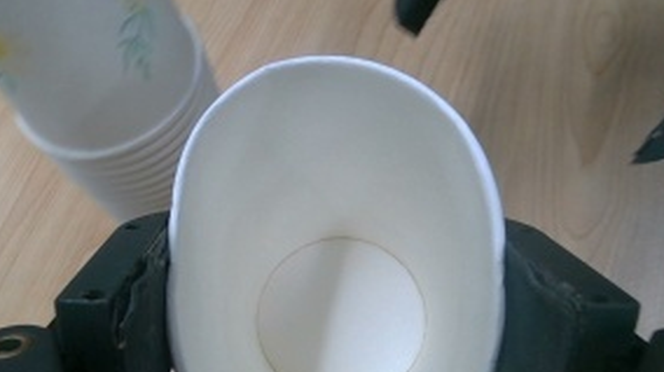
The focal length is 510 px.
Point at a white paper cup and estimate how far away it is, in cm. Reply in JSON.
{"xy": [335, 228], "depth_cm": 14.6}
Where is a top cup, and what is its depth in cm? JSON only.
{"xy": [75, 40], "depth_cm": 13.8}
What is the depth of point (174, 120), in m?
0.177
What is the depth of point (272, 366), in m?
0.141
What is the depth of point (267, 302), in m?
0.148
